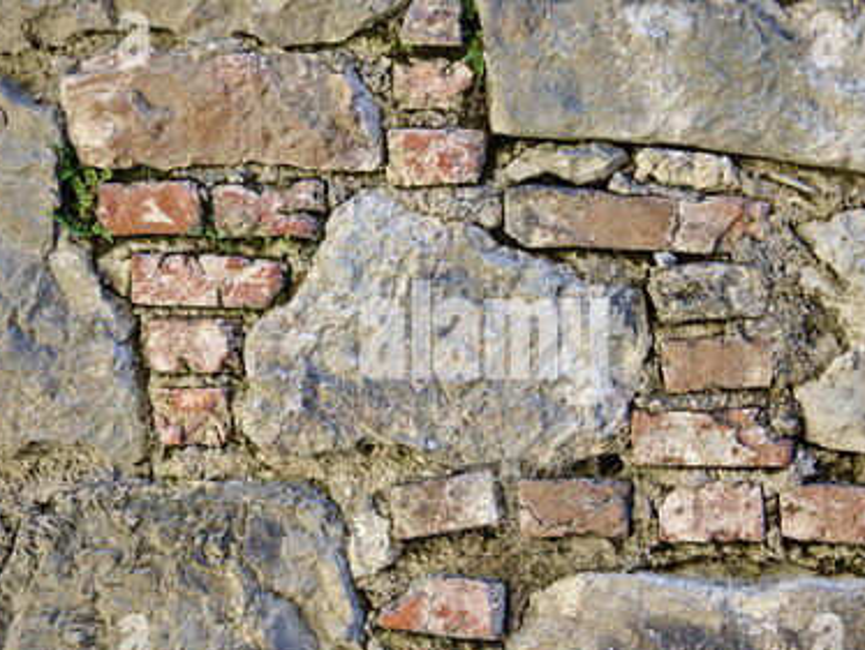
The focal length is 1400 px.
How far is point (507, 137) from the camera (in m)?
1.797
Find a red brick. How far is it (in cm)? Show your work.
Pixel: (706, 440)
Edge pixels: (632, 436), (792, 445)
Size in the image = sqrt((792 - 632)^2 + (445 - 436)^2) = 160 px
True size ≈ 20.4 cm
Distance from the camera = focal length * true size / size in the image = 1400 * 20.4 / 160 = 178.5 cm
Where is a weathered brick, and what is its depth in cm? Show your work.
Pixel: (588, 218)
Edge pixels: (505, 213), (674, 225)
Size in the image = sqrt((674 - 505)^2 + (225 - 213)^2) = 169 px
True size ≈ 21.6 cm
Distance from the camera = focal length * true size / size in the image = 1400 * 21.6 / 169 = 178.9 cm
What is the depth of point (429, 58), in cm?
179.1
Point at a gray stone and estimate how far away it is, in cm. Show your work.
Pixel: (454, 385)
Edge pixels: (250, 334), (639, 362)
Size in the image = sqrt((639 - 250)^2 + (362 - 334)^2) = 390 px
True size ≈ 49.9 cm
Distance from the camera = focal length * true size / size in the image = 1400 * 49.9 / 390 = 179.1 cm
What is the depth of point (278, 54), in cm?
179.6
